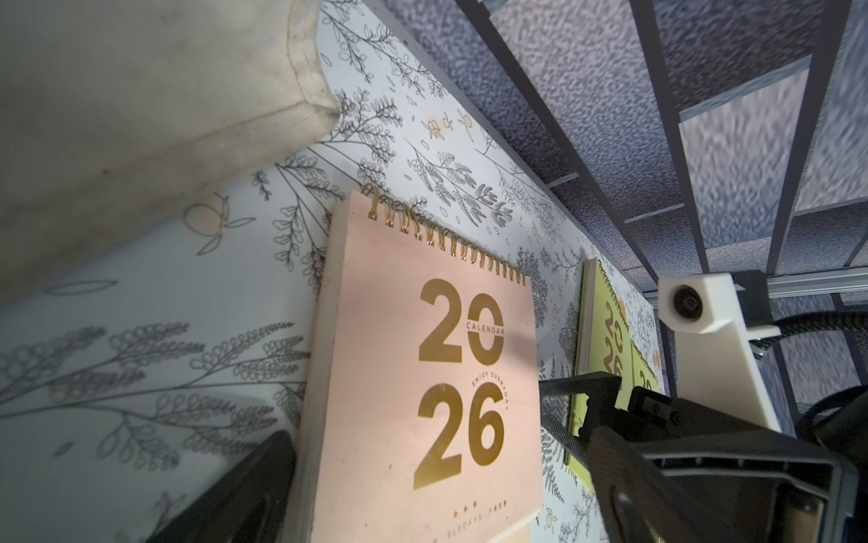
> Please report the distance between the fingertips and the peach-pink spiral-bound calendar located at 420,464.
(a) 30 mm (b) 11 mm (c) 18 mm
(a) 30 mm
